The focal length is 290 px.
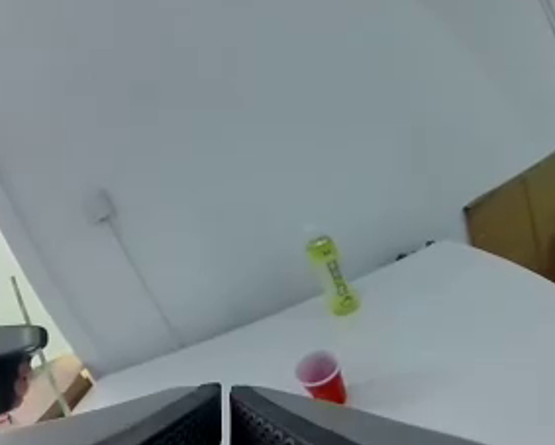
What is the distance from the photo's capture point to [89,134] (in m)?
0.725

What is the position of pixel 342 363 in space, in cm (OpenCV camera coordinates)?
(12.1, 24.9, 50.1)

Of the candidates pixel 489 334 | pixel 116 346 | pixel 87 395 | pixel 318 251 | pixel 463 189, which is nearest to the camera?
pixel 489 334

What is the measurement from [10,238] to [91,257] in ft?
0.928

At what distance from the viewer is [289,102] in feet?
2.617

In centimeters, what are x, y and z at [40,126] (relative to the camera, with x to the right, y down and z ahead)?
(-69.2, -30.1, 69.4)

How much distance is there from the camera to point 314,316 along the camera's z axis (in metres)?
0.680

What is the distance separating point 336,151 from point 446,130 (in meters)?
0.375

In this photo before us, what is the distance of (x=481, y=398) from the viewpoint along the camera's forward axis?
320 mm

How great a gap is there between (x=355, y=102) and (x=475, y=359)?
0.697 metres

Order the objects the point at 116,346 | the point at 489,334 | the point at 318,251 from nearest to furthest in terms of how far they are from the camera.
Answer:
the point at 489,334
the point at 318,251
the point at 116,346

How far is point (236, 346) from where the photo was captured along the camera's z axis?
69.1cm

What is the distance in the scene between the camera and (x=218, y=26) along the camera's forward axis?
0.734 m

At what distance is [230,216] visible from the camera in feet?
2.695

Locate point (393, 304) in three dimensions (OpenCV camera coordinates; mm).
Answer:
(243, 167, 597)

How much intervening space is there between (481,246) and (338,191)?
567mm

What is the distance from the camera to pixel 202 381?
1.960ft

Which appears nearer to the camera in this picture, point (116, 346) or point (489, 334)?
point (489, 334)

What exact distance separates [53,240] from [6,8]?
2.632 feet

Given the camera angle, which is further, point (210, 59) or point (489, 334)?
point (210, 59)

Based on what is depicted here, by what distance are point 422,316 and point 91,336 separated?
0.931 metres

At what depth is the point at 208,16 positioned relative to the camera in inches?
28.58

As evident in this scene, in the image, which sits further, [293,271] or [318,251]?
[293,271]
